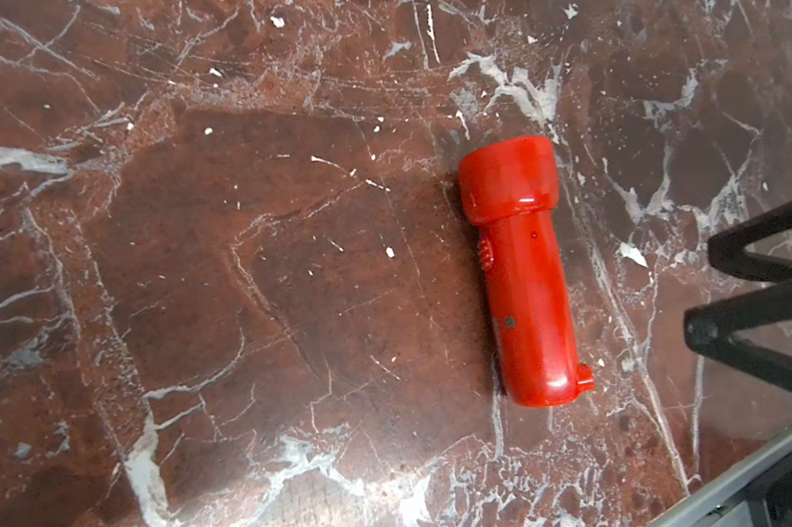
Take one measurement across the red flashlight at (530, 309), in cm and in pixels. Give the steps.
Real size ≈ 11.9 cm
Opposite edges: (502, 142), (547, 406)
Size in the image = sqrt((547 - 502)^2 + (406 - 142)^2) = 268 px
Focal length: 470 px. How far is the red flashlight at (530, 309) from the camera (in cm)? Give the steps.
Distance = focal length * real size / size in the image = 470 * 11.9 / 268 = 20.9 cm
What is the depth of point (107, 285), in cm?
17.6
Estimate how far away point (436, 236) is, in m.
0.244
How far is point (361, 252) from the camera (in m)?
0.224
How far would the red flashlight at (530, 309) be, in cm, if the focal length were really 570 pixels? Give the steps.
Distance = focal length * real size / size in the image = 570 * 11.9 / 268 = 25.3 cm
